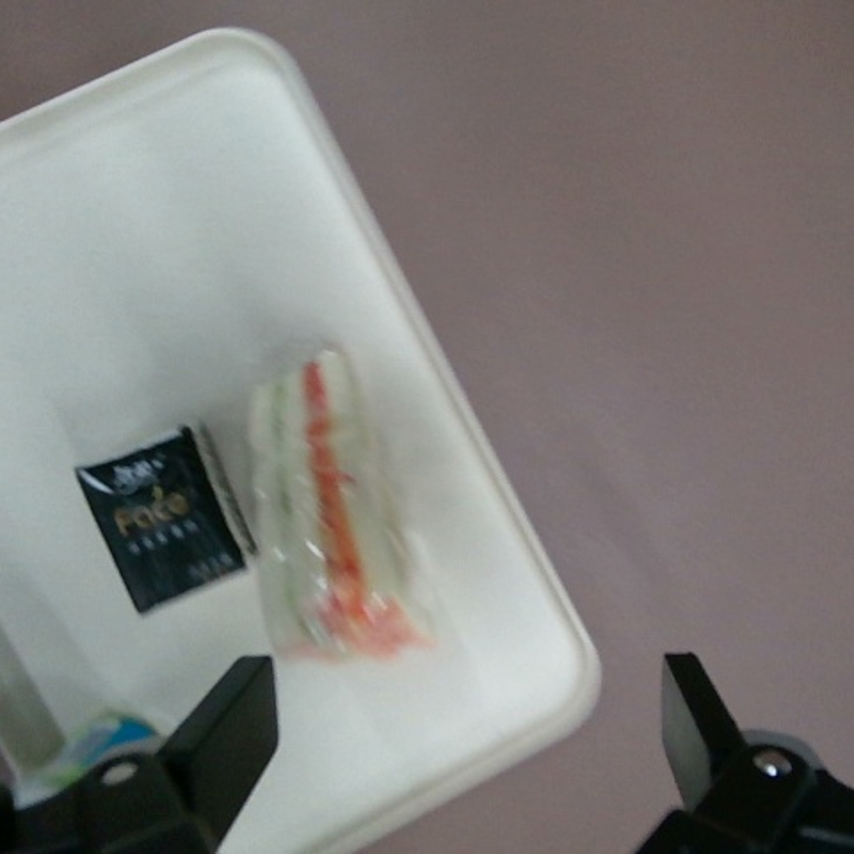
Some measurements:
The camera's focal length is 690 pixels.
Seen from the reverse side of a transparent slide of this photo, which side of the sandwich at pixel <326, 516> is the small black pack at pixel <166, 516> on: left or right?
right
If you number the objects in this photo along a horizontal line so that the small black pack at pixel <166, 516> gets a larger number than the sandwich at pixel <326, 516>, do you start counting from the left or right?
right
